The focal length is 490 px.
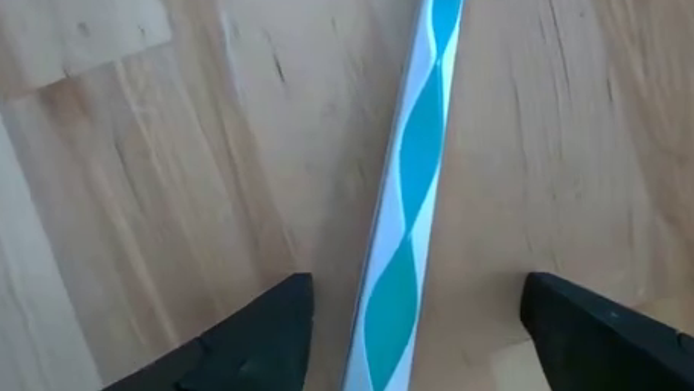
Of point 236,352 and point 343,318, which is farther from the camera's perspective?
point 343,318

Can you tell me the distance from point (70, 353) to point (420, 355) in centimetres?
6.8

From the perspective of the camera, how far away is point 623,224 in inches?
3.33

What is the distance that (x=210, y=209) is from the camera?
0.092m

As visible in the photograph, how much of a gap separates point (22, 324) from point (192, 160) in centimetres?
4.8

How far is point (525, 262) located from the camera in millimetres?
87

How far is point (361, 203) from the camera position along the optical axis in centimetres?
8.9

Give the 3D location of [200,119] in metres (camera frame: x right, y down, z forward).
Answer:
(-0.026, -0.014, 0.091)

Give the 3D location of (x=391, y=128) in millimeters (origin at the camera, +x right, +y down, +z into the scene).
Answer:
(8, -12, 86)

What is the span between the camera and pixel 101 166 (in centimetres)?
9.4

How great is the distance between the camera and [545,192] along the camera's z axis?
8.5 cm

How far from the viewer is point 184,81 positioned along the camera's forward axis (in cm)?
9.0

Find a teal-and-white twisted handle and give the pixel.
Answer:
(405, 221)

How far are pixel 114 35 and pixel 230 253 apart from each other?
0.044m

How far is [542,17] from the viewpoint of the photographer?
3.23 inches

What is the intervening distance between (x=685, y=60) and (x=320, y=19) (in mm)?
63

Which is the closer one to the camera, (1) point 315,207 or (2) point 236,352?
(2) point 236,352
